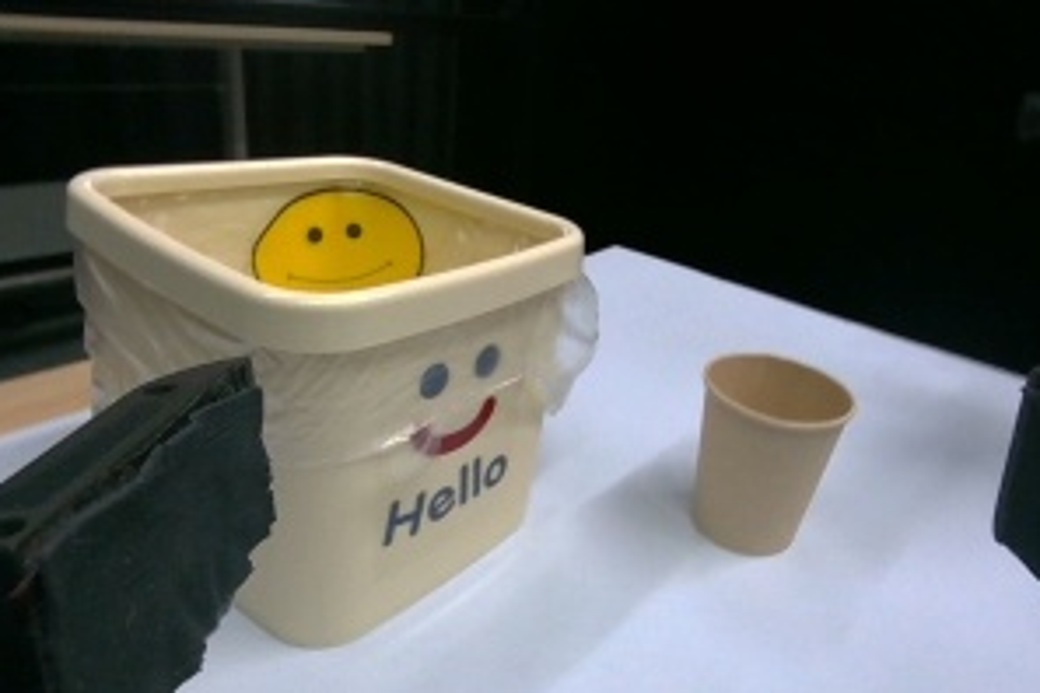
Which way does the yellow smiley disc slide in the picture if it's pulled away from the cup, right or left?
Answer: left
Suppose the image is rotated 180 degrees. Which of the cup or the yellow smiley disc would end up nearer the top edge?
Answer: the cup
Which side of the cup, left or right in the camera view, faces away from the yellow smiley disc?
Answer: right
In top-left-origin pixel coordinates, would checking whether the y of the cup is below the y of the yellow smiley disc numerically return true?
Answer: no
